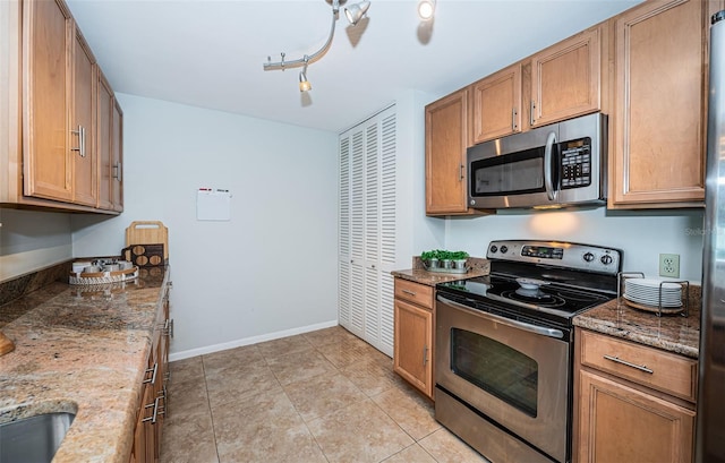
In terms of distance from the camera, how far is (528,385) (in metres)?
1.51

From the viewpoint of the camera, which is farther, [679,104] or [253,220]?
[253,220]

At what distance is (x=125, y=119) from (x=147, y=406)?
2.54 metres

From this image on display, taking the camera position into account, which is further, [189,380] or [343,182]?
[343,182]

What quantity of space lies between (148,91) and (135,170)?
26.7 inches

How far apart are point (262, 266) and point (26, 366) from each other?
245cm

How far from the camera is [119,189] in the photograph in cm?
246

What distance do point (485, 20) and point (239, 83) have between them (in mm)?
1796

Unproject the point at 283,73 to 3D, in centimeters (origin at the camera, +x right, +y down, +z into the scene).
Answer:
(-58, -116, 228)

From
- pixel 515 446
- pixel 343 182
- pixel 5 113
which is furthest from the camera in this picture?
pixel 343 182

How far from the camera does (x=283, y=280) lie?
11.3 ft

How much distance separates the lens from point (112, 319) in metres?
1.27

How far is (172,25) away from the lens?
1744mm

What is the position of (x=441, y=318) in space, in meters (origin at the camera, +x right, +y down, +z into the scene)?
(0.50, 0.55, 1.96)

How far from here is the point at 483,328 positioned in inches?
66.7

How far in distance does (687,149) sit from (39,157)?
2.47m

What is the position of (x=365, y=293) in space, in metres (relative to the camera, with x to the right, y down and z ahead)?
(0.03, 0.66, 3.27)

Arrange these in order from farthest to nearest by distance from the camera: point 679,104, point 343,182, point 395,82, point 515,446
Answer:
1. point 343,182
2. point 395,82
3. point 515,446
4. point 679,104

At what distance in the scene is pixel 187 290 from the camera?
2.92 meters

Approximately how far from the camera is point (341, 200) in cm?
370

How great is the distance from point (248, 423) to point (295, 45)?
2.42 m

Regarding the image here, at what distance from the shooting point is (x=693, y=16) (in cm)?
126
